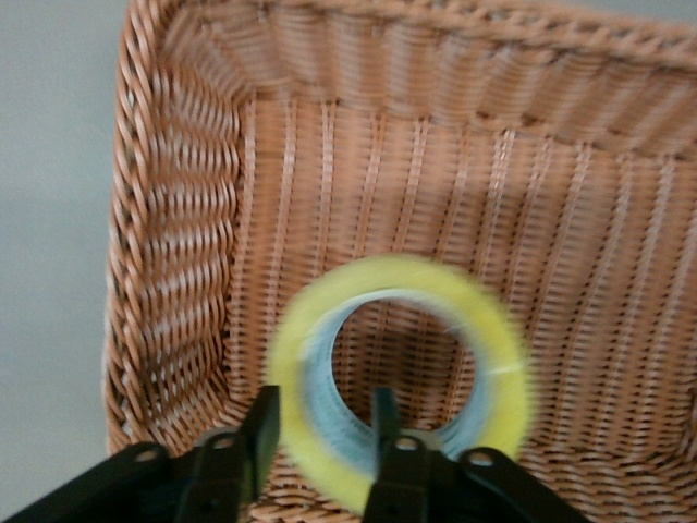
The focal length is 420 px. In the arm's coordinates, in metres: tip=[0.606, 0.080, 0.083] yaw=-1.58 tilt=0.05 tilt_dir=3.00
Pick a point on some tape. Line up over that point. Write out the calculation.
Tape: pixel (497, 364)
Going straight down, the gripper lands at: (327, 411)
Error right in the image ≈ 0.070 m
Error up in the image ≈ 0.019 m
Image right, in the arm's axes = (cos(yaw), sin(yaw)) = (cos(-1.58), sin(-1.58)) = (-0.009, -1.000)
Image up, in the arm's axes = (-sin(yaw), cos(yaw)) = (1.000, -0.009)
Move = error right × image right + error up × image up = 0.070 × (-0.009, -1.000) + 0.019 × (1.000, -0.009) = (0.018, -0.070) m
Goal = tip + move = (0.606, 0.080) + (0.018, -0.070) = (0.624, 0.010) m
Length of the move = √(0.018² + (-0.070)²) = 0.072 m
Lined up already (within 0.02 m)? 0.072 ≥ 0.02, so no
